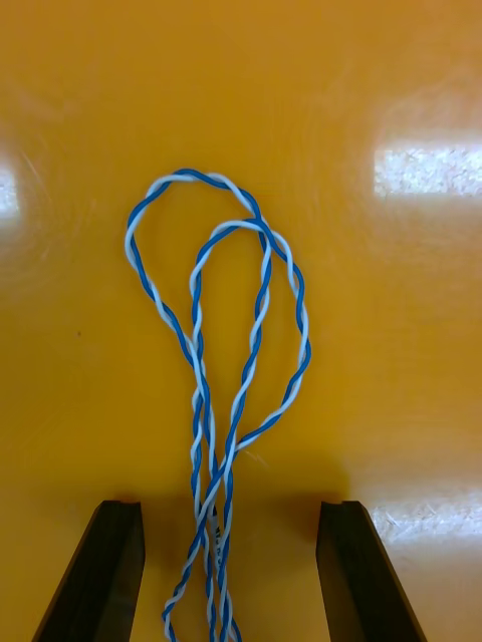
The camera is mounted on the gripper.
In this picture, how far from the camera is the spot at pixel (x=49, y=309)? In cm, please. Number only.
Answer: 8.9
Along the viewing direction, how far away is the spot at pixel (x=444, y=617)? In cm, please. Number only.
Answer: 11.3
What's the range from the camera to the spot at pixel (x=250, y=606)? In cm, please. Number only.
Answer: 11.0
